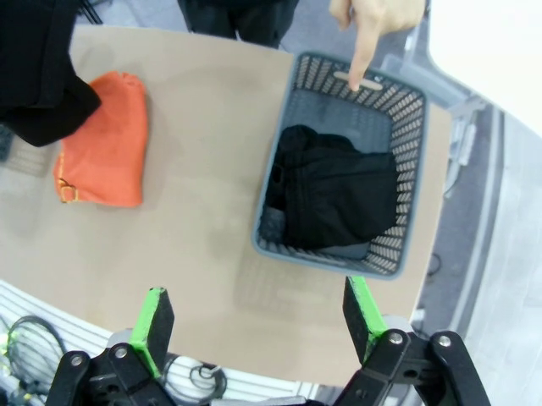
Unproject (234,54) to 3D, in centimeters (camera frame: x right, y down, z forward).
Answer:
(-6.8, -29.4, 52.6)

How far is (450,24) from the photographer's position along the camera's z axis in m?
0.570

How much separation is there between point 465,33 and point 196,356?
95.8cm

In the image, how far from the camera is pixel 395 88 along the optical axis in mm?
442

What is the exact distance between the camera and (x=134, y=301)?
1.662 feet

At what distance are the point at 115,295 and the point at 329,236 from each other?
39.5cm

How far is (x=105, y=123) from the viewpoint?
1.481ft

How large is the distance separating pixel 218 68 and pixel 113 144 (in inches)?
9.26

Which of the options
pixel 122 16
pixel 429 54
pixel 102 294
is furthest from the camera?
pixel 122 16

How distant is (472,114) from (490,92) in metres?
1.177

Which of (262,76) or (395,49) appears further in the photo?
(395,49)

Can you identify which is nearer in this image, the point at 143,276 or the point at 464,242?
the point at 143,276

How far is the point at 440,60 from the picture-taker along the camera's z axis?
56.0 centimetres

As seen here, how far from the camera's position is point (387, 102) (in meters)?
0.496

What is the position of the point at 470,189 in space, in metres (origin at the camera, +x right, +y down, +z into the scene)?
(1.132, -0.124, 1.490)

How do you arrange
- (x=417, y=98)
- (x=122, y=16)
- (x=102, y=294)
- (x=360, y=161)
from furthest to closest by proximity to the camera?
(x=122, y=16) > (x=102, y=294) > (x=417, y=98) > (x=360, y=161)

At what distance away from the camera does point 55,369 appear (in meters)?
0.617

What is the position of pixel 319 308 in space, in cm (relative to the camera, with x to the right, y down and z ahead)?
(8.8, 17.4, 52.8)

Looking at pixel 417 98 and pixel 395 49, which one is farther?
pixel 395 49

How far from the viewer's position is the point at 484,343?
1.227m

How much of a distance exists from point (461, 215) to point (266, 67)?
145.7cm

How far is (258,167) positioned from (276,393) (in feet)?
1.772

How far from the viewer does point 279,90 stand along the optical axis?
531mm
